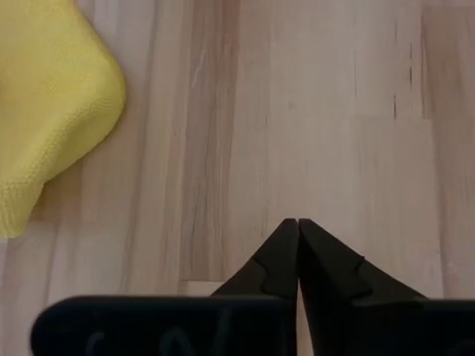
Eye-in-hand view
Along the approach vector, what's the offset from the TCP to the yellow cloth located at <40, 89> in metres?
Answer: Close to 0.07 metres.
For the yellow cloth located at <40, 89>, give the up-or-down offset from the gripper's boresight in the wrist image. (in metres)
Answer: Around 0.04 metres up, I think.
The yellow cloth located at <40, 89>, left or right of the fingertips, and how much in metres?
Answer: Estimate: 0.13 metres left.
